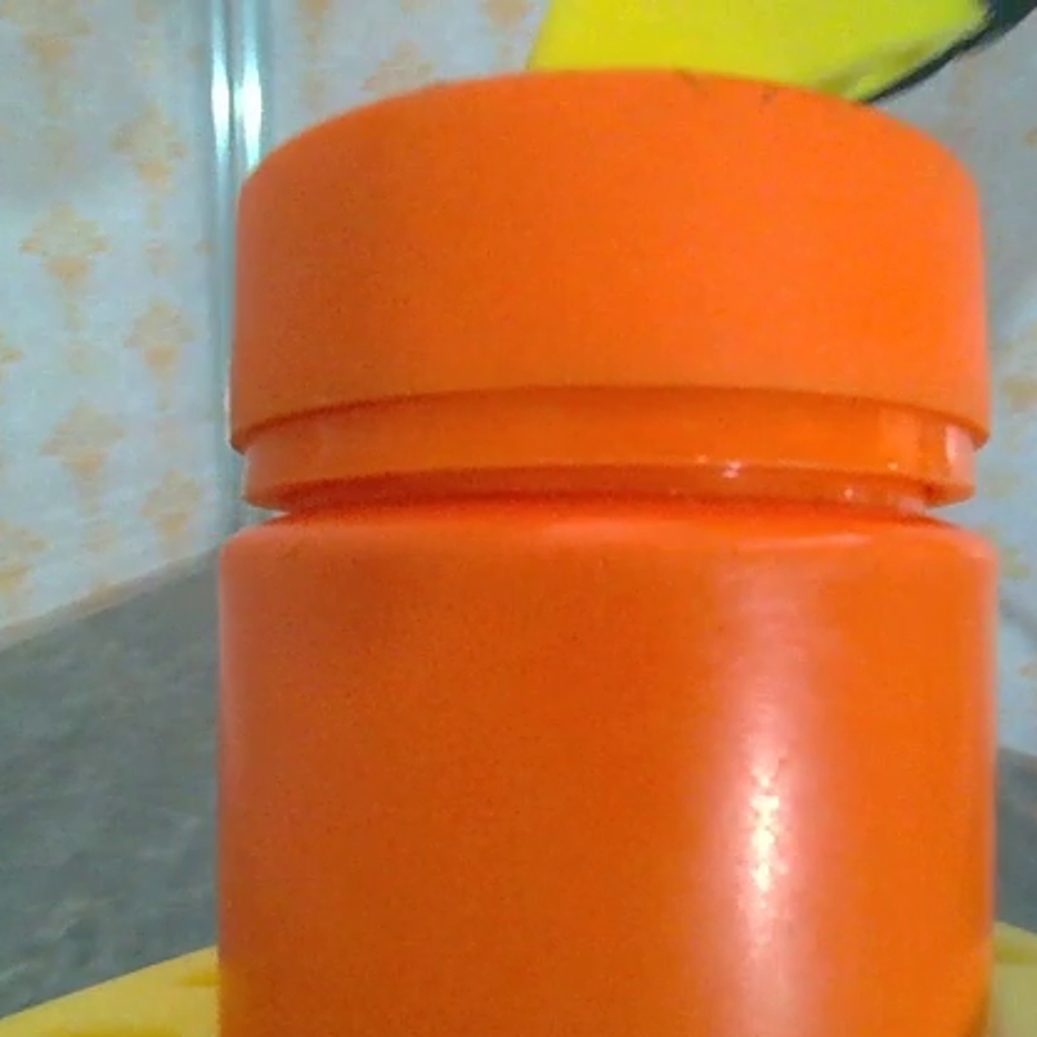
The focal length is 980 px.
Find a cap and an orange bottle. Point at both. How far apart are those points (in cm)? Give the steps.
Cap: at (583, 267), depth ≈ 4.6 cm
Orange bottle: at (610, 632), depth ≈ 4.7 cm
Offset across the image ≈ 1.7 cm
Depth offset = 4.7 - 4.6 = 0.1 cm
Straight-line distance = √(offset across the image² + depth offset²) = √(1.7² + 0.1²) = 1.7 cm
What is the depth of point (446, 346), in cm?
4.8
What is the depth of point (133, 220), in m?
0.647
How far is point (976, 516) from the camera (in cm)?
60.5
